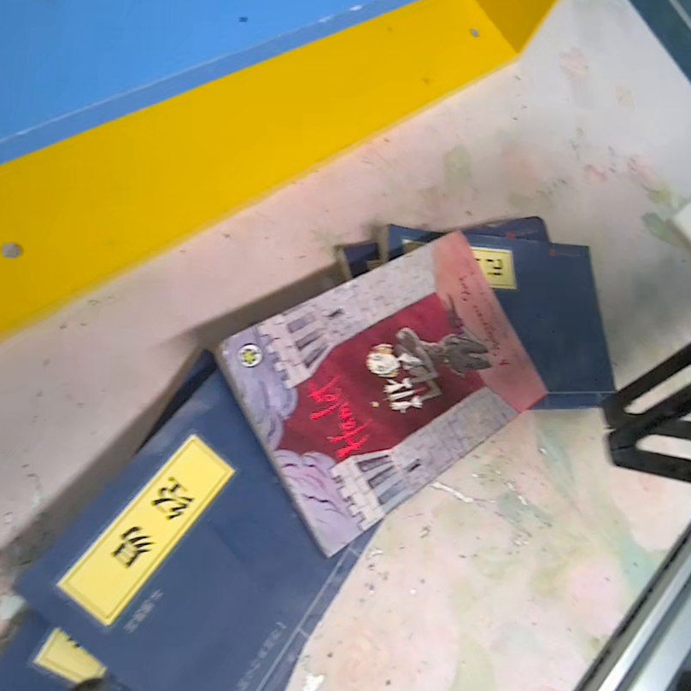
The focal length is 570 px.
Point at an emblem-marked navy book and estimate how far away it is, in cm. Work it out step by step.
Pixel: (186, 578)
Edge pixels: (113, 479), (300, 649)
Size in the image = √((300 - 113)² + (649 - 479)²) = 253 px
Real size ≈ 12.8 cm
Depth = focal length × real size / size in the image = 570 × 12.8 / 253 = 28.8 cm
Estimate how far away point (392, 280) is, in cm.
38.7
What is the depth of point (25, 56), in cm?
22.1
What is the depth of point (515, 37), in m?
0.541
